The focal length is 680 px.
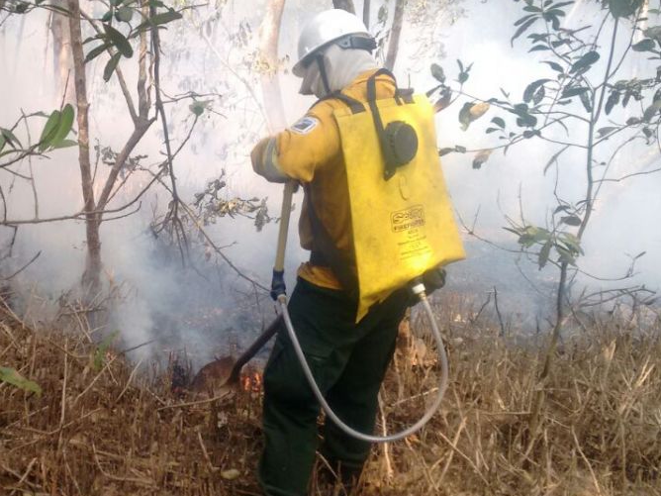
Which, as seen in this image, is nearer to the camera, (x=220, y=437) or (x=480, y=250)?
(x=220, y=437)

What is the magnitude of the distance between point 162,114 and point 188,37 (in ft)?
30.1

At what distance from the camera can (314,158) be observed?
2226 millimetres

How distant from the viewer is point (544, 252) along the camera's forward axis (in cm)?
326

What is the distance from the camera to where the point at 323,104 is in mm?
2336

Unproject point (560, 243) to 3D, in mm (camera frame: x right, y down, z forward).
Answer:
(1077, -22, 3459)

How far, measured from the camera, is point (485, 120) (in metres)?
18.9

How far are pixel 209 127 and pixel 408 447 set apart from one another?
30.3 ft

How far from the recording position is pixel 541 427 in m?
3.22

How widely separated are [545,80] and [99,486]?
9.30 feet

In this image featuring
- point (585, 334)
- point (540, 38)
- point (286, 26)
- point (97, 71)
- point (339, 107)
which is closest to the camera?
point (339, 107)

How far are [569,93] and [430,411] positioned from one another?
2.03 m

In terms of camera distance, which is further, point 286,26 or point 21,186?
point 286,26

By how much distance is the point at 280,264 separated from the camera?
94.9 inches

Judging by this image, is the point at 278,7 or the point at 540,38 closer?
the point at 540,38

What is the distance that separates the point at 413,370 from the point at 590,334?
147cm

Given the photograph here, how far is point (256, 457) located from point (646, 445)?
172 cm

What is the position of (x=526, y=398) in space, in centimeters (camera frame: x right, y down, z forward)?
(91, 71, 339)

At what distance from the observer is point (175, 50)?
1170 cm

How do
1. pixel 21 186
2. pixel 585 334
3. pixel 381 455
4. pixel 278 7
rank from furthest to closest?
pixel 278 7, pixel 21 186, pixel 585 334, pixel 381 455

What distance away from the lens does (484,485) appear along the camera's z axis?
265 cm

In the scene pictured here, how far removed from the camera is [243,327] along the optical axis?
5418mm

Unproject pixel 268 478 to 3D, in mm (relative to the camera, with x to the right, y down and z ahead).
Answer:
(-227, 841, 2470)
